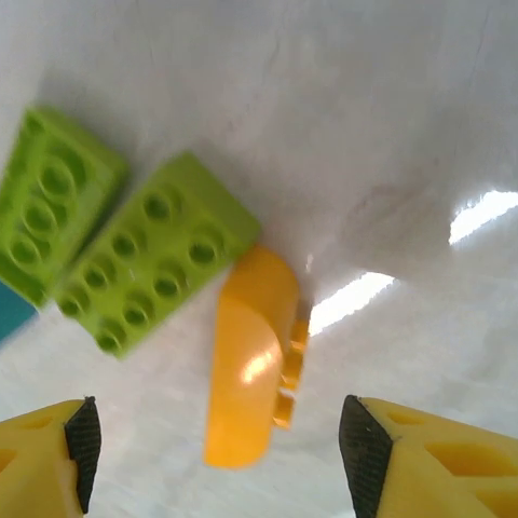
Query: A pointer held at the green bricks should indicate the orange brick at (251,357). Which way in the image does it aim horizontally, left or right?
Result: right
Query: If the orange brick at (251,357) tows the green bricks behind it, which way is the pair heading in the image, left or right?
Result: right
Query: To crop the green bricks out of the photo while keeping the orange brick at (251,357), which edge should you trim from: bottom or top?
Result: top
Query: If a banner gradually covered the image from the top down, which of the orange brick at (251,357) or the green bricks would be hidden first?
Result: the green bricks
